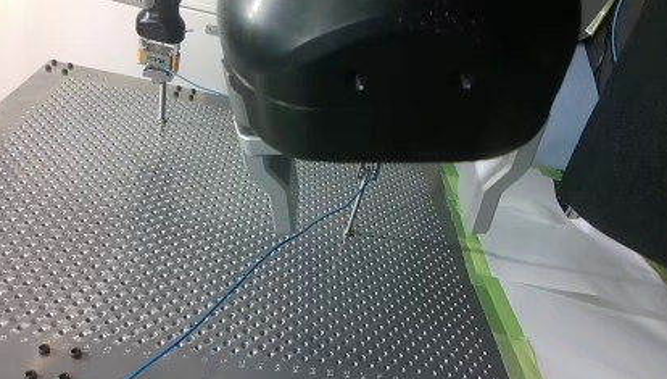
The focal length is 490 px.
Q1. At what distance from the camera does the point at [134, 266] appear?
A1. The camera is 0.613 metres from the point at [134, 266].

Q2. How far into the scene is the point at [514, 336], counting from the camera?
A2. Approximately 0.674 metres.

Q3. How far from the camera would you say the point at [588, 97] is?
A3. 1.362 metres, roughly.

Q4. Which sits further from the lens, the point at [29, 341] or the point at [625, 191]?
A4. The point at [625, 191] sits farther back.

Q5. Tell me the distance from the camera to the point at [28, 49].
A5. 1.373 metres.

